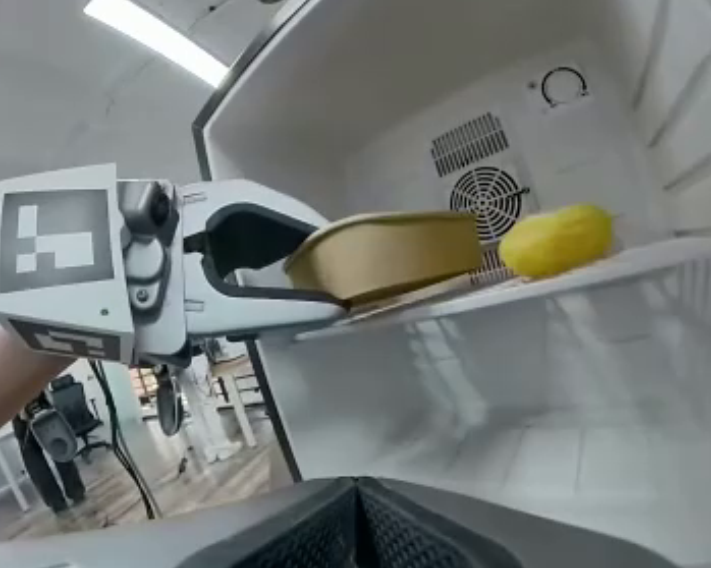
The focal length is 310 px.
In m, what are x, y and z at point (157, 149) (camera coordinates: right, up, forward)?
(-1.782, 1.257, 2.451)

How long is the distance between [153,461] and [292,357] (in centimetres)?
377.3

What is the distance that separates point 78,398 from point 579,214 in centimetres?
551.9

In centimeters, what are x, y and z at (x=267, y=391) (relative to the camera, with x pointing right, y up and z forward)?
(-9.2, -11.1, 30.0)

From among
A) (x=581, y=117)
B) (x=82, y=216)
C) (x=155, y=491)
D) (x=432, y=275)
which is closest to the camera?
(x=82, y=216)

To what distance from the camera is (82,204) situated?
120mm

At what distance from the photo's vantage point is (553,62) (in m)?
0.269

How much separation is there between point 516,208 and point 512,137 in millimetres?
83

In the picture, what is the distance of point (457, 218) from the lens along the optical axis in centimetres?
22.1

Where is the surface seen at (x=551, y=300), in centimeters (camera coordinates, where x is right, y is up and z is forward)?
(22.3, -1.5, 31.6)

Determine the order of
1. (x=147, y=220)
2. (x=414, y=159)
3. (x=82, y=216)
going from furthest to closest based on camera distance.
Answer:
(x=414, y=159) > (x=147, y=220) > (x=82, y=216)

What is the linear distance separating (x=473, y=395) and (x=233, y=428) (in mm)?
3461

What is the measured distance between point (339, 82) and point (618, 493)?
1.452 feet

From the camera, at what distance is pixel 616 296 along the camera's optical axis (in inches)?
10.63

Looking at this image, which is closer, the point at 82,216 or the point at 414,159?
the point at 82,216

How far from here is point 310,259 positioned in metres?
0.203

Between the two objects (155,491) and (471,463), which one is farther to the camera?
(155,491)

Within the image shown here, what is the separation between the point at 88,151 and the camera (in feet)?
6.842

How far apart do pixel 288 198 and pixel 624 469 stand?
0.343m

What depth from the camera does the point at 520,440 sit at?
281mm

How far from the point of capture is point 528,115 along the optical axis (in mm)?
299

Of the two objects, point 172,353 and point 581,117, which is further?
point 581,117

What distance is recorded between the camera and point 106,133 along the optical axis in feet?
6.876
